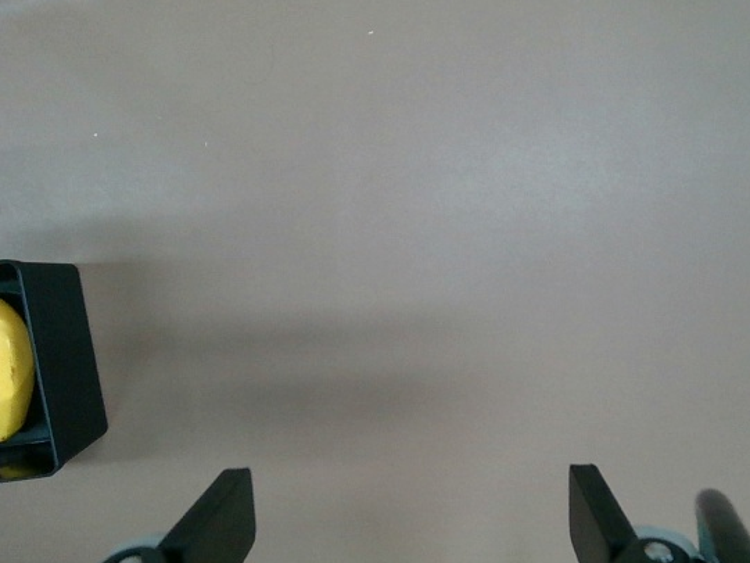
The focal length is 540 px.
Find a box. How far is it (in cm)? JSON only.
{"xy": [76, 347], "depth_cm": 64.7}
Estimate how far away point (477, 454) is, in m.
0.681
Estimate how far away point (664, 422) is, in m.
0.670
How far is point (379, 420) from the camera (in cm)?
68.1
